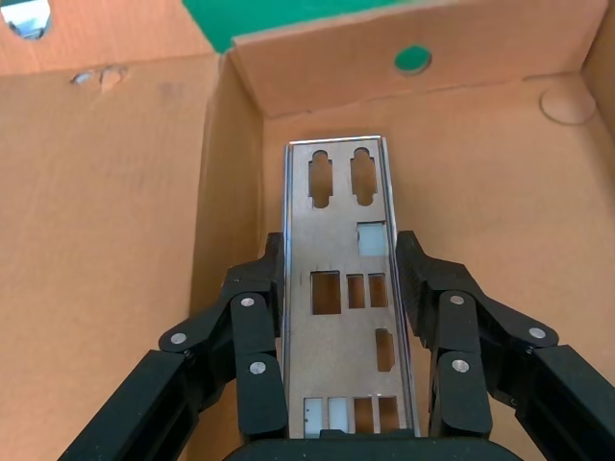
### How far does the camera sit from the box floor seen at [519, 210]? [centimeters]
I'd estimate 19cm.

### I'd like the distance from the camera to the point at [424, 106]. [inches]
That's 9in.

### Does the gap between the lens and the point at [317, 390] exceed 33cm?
no

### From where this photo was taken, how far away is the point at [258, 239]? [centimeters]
21cm.

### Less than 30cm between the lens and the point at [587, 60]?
yes

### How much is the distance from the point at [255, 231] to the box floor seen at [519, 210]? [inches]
It comes to 5in.

